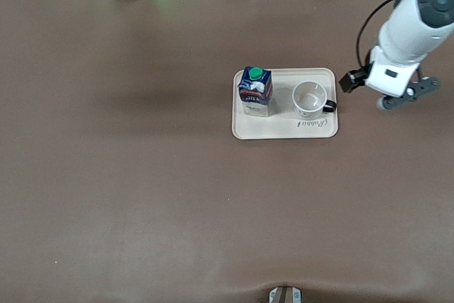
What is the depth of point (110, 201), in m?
1.05
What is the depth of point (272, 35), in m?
1.22
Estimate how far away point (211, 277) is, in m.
0.97
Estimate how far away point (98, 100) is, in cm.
115.5
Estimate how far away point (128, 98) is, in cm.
115.8
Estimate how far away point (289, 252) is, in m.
0.99
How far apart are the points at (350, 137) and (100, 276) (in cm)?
76.0
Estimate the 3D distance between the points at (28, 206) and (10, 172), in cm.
11.7
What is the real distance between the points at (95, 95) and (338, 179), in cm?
76.9
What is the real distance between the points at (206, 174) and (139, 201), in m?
0.20
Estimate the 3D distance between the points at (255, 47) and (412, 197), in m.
0.64
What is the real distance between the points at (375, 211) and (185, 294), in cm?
53.6
